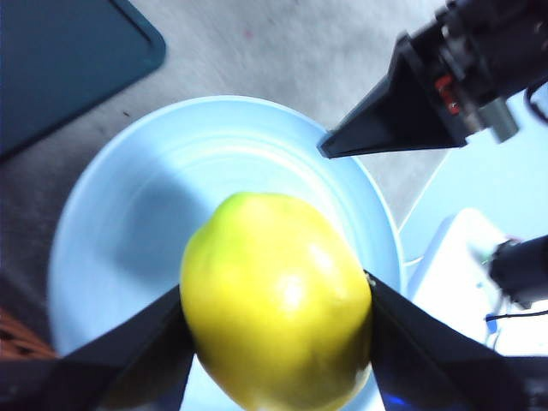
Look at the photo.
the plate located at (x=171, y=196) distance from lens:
258mm
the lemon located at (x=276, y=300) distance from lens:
92mm
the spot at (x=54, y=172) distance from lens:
284mm
